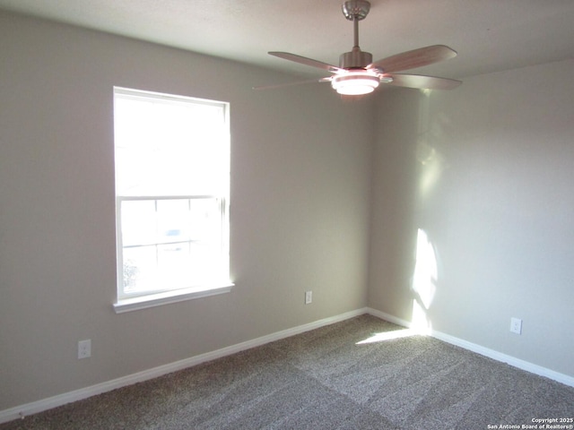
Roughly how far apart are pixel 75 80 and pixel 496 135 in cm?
310

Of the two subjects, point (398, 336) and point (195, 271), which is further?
point (398, 336)

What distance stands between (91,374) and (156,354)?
0.43 metres

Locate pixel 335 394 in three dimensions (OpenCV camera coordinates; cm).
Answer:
(33, 122, 265)

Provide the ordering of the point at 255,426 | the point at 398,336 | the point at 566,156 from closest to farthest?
the point at 255,426
the point at 566,156
the point at 398,336

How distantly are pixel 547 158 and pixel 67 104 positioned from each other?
3323 mm

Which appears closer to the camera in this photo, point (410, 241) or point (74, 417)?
point (74, 417)

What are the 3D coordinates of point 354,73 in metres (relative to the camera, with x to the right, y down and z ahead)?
(0.30, -0.64, 1.76)

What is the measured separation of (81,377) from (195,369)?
770 mm

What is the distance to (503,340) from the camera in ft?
10.5

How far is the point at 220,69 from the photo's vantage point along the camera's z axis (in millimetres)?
2959

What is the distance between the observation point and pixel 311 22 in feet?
7.15

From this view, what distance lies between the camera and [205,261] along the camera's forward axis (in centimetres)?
317

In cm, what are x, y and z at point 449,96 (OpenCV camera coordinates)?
(143, -104, 345)

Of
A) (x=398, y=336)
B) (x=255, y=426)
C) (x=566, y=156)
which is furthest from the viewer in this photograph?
(x=398, y=336)

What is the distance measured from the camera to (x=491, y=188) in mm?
3234

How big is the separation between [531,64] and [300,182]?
198cm

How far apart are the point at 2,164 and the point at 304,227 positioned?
2.30 m

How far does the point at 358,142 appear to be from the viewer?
3973mm

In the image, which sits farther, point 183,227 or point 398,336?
point 398,336

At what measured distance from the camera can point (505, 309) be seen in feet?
10.5

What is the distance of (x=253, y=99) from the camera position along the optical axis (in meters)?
3.16

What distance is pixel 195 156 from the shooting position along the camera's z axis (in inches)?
119
